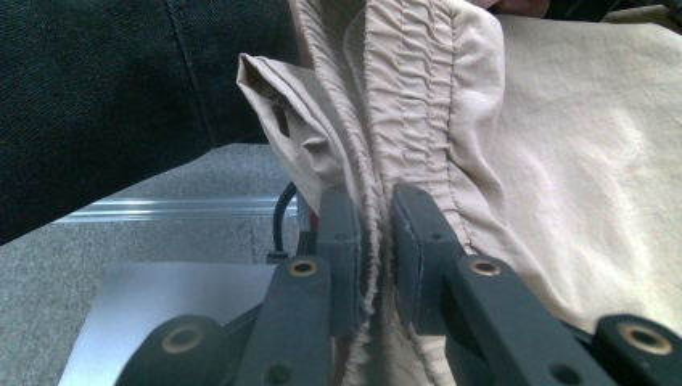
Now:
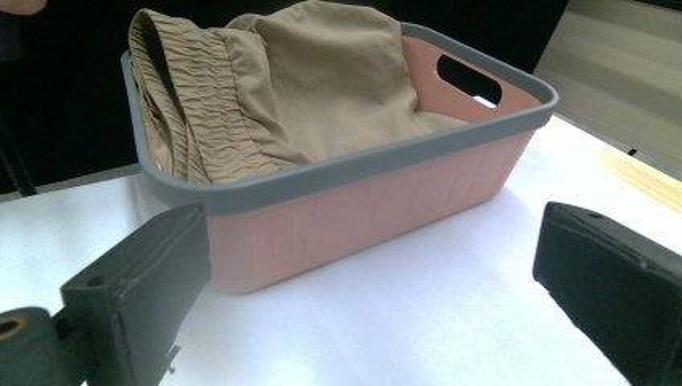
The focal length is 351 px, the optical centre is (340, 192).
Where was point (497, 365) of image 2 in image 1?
out of view
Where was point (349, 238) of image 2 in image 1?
out of view
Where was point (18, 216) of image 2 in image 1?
[155, 283]
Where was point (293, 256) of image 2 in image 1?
out of view
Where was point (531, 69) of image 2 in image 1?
out of view
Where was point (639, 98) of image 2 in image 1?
out of view
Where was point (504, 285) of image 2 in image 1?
out of view
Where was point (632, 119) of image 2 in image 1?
out of view
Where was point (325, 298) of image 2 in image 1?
out of view
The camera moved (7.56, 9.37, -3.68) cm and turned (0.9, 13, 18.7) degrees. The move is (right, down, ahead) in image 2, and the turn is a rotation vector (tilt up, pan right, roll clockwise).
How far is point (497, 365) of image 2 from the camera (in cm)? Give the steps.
Match in image 1: out of view, so can't triangulate
Depth by eye ≈ 18.5 cm
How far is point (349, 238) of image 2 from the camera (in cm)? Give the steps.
Match in image 1: out of view, so can't triangulate
Depth by eye ≈ 21.5 cm
